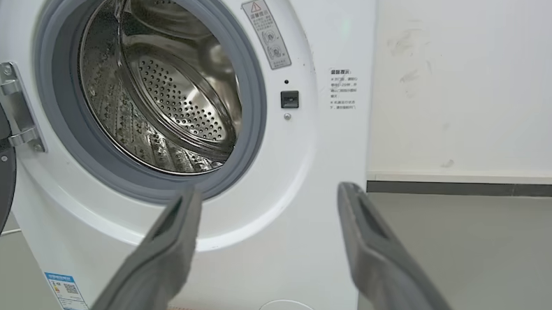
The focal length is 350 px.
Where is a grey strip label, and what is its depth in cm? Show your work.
Location: (257, 11)
Edge pixels: (252, 0), (283, 66)
Size in pixels = sqrt((283 - 252)^2 + (66 - 0)^2) = 73 px
Real size ≈ 8.2 cm
Distance from the camera = focal length * real size / size in pixels = 350 * 8.2 / 73 = 39.3 cm
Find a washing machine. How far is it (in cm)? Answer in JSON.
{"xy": [130, 63], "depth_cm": 81.8}
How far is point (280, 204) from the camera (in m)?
0.498
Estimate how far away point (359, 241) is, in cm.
8.8
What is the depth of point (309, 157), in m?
0.452
